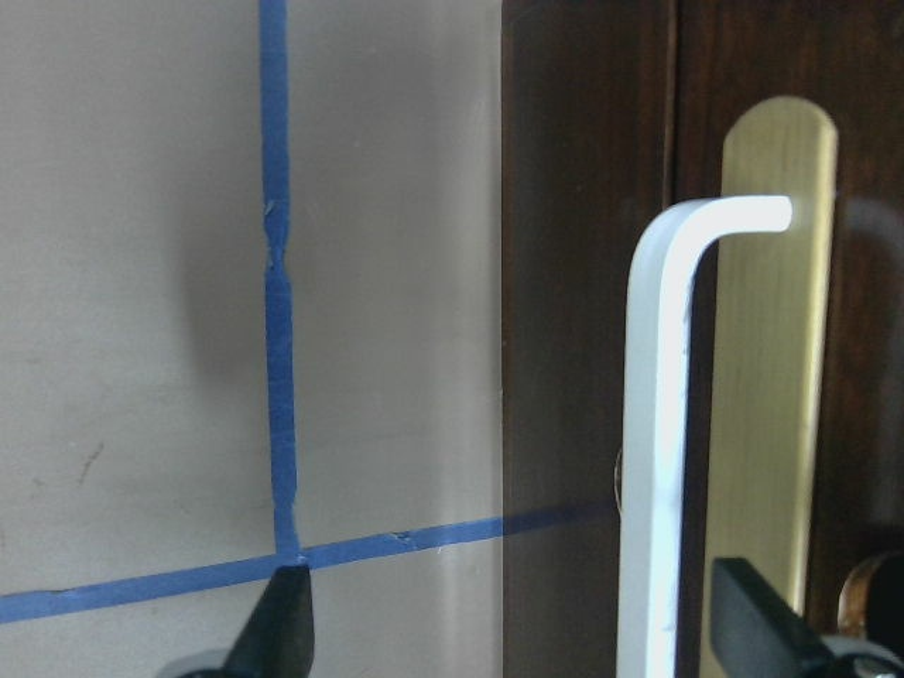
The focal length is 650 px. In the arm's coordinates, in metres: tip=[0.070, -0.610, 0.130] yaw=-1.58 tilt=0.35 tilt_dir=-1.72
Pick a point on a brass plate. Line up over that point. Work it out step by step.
Brass plate: pixel (778, 325)
Going straight down, the gripper lands at: (383, 432)
Error right in the picture ≈ 0.050 m
Error up in the picture ≈ 0.062 m
Picture right, in the arm's axes = (cos(yaw), sin(yaw)) = (cos(-1.58), sin(-1.58)) = (-0.009, -1.000)
Picture up, in the arm's axes = (-sin(yaw), cos(yaw)) = (1.000, -0.009)
Move = error right · picture right + error up · picture up = 0.050 · (-0.009, -1.000) + 0.062 · (1.000, -0.009) = (0.062, -0.051) m
Target = tip + move = (0.070, -0.610) + (0.062, -0.051) = (0.132, -0.661) m
Length of the move = √(0.062² + (-0.051)²) = 0.080 m
Lined up before moving (within 0.02 m)? 0.080 ≥ 0.02, so no
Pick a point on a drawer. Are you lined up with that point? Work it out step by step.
Drawer: pixel (860, 213)
Going straight down, the gripper lands at: (383, 432)
Error right in the picture ≈ 0.058 m
Error up in the picture ≈ 0.086 m
Picture right, in the arm's axes = (cos(yaw), sin(yaw)) = (cos(-1.58), sin(-1.58)) = (-0.009, -1.000)
Picture up, in the arm's axes = (-sin(yaw), cos(yaw)) = (1.000, -0.009)
Move = error right · picture right + error up · picture up = 0.058 · (-0.009, -1.000) + 0.086 · (1.000, -0.009) = (0.085, -0.059) m
Target = tip + move = (0.070, -0.610) + (0.085, -0.059) = (0.155, -0.669) m
Length of the move = √(0.085² + (-0.059)²) = 0.103 m
Lined up (within 0.02 m)? 0.103 ≥ 0.02, so no
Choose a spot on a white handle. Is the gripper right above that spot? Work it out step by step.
White handle: pixel (657, 423)
Going straight down, the gripper lands at: (383, 432)
Error right in the picture ≈ 0.024 m
Error up in the picture ≈ 0.043 m
Picture right, in the arm's axes = (cos(yaw), sin(yaw)) = (cos(-1.58), sin(-1.58)) = (-0.009, -1.000)
Picture up, in the arm's axes = (-sin(yaw), cos(yaw)) = (1.000, -0.009)
Move = error right · picture right + error up · picture up = 0.024 · (-0.009, -1.000) + 0.043 · (1.000, -0.009) = (0.043, -0.024) m
Target = tip + move = (0.070, -0.610) + (0.043, -0.024) = (0.113, -0.634) m
Length of the move = √(0.043² + (-0.024)²) = 0.049 m
Lined up (within 0.02 m)? 0.049 ≥ 0.02, so no
